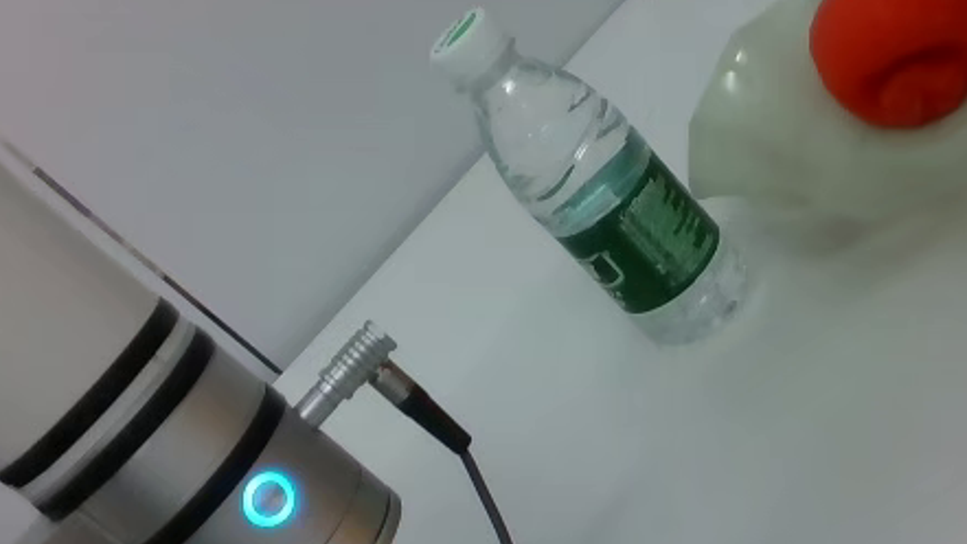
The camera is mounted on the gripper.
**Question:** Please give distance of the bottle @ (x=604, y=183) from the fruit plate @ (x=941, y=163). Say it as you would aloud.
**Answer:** One hundred forty-two millimetres

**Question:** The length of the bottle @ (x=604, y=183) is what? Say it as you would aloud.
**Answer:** One hundred eighty-two millimetres

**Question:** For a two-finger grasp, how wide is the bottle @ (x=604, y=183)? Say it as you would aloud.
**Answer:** Sixty millimetres

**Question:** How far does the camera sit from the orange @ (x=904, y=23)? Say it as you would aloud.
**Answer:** Five hundred ninety-one millimetres

